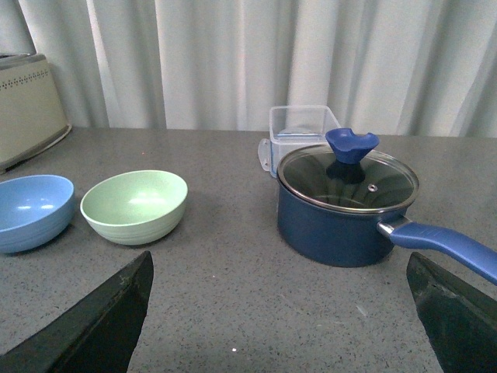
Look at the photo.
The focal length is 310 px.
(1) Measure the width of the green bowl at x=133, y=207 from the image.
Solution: 0.128 metres
